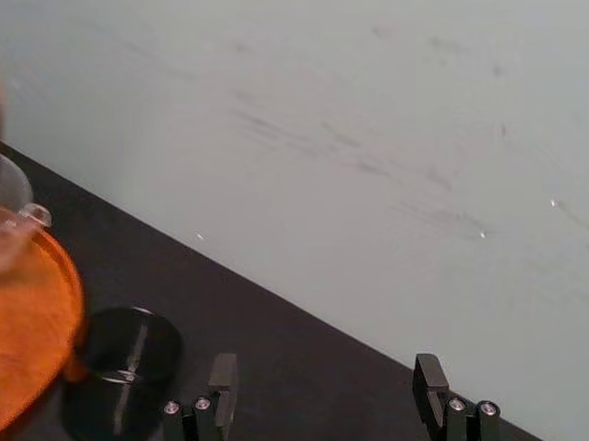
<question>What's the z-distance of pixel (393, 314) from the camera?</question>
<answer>0.447 m</answer>
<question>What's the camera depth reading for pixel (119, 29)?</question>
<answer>0.484 m</answer>
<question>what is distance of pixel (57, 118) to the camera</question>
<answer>0.544 m</answer>
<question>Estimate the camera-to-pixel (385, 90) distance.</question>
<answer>0.399 m</answer>
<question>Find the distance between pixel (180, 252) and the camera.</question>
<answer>0.490 m</answer>
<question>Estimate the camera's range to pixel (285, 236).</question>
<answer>0.469 m</answer>
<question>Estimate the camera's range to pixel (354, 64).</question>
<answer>0.403 m</answer>
